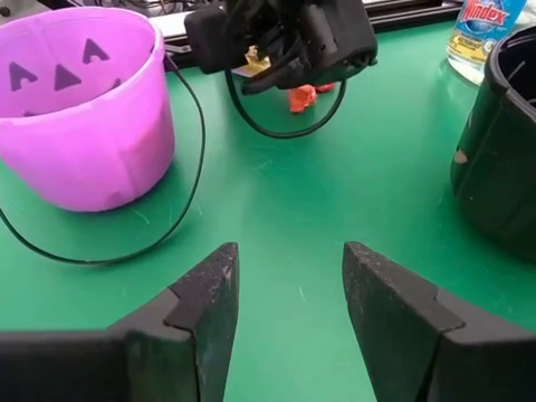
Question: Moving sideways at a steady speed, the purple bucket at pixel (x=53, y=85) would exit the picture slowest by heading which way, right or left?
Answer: right

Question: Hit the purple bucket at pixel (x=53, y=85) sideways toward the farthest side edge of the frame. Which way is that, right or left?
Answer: right

